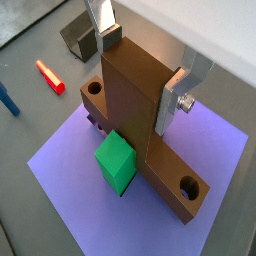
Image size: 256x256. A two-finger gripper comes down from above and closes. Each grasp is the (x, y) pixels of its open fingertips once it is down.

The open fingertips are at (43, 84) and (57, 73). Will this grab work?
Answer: Yes

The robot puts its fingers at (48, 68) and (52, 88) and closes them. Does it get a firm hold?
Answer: No

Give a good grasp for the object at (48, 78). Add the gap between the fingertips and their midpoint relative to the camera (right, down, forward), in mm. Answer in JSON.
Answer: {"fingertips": [[42, 85], [57, 71]], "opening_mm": 44, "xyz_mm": [-179, -92, 373]}

